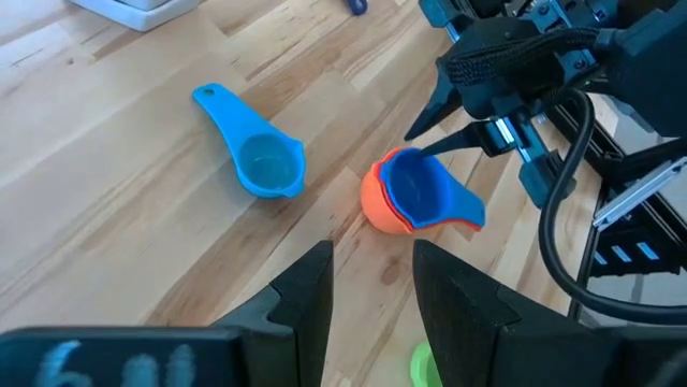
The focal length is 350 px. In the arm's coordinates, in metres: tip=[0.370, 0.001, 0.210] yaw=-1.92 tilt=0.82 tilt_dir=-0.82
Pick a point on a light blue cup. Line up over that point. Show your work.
Light blue cup: at (268, 155)
Spot straight below the gripper: (245, 302)
Gap right in the picture ~ 0.005 m
Gap up in the picture ~ 0.134 m
Picture right, in the arm's axes = (cos(yaw), sin(yaw)) = (cos(-1.92), sin(-1.92)) = (-0.342, -0.940)
Picture up, in the arm's axes = (-sin(yaw), cos(yaw)) = (0.940, -0.342)
Move = gap right * picture right + gap up * picture up = 0.005 * (-0.342, -0.940) + 0.134 * (0.940, -0.342) = (0.124, -0.051) m
New position = tip + move = (0.370, 0.001) + (0.124, -0.051) = (0.494, -0.050) m
Length of the move = sqrt(0.124**2 + (-0.051)**2) = 0.134 m
Lined up to begin with (within 0.02 m)? 0.134 >= 0.02, so no
